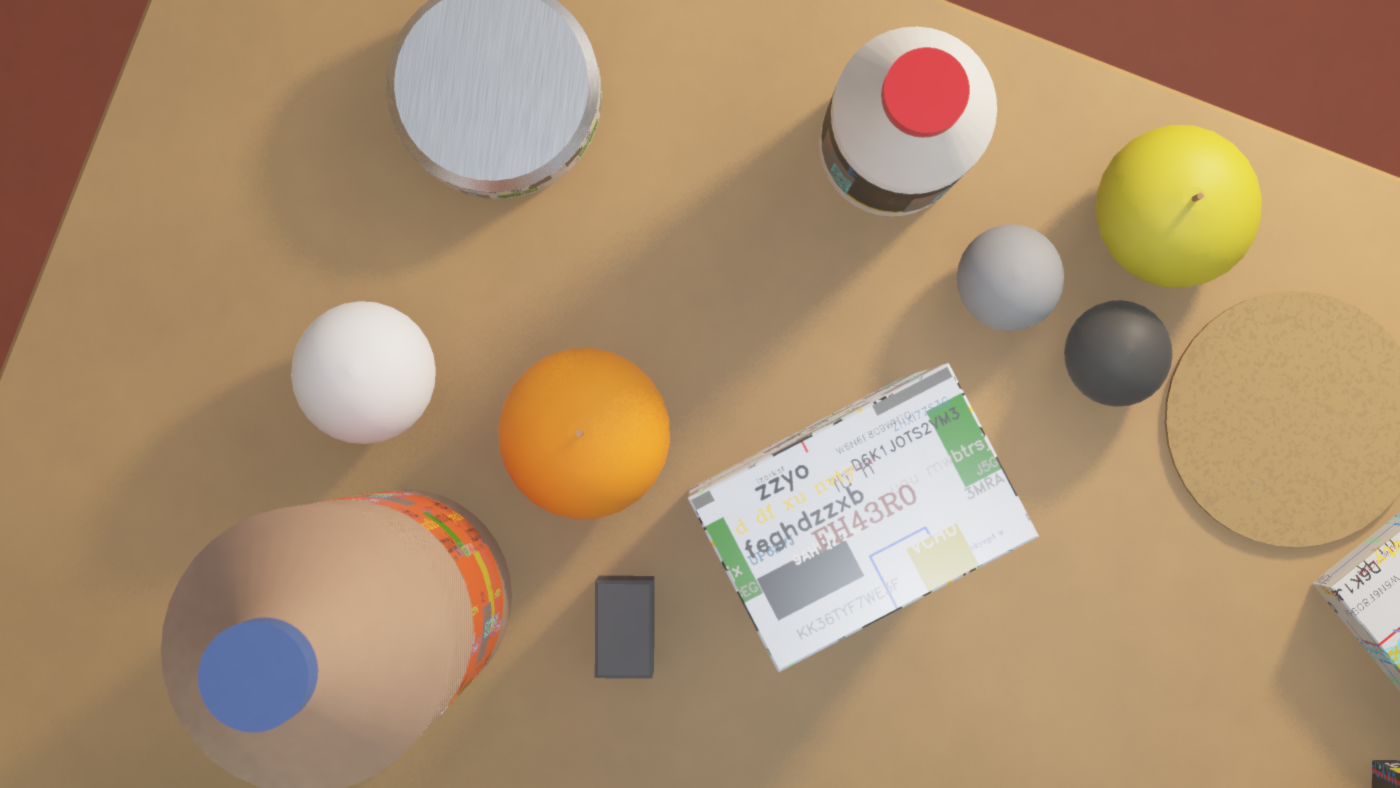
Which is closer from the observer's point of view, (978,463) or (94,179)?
(978,463)

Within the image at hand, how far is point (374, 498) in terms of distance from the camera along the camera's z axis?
0.793 m

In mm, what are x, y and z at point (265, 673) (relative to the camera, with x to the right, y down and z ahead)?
(-118, 76, 609)

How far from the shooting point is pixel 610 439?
860 millimetres

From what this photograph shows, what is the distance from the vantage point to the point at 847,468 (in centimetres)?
74.9

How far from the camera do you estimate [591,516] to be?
881mm

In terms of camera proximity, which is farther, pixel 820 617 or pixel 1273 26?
pixel 1273 26

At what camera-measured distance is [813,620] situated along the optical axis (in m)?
0.748

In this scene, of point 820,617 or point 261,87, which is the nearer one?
point 820,617

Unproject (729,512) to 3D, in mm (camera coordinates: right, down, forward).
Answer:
(10, 40, 748)

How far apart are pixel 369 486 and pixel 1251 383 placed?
36.4cm

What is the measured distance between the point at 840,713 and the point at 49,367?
0.354 m

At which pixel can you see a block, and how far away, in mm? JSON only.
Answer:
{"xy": [624, 627], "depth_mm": 886}

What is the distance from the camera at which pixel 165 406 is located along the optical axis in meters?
0.922

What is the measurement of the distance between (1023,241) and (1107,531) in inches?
5.04

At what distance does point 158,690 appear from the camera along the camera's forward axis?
920 mm

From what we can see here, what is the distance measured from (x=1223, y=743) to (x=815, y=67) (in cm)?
32.4

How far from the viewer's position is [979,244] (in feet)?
2.923
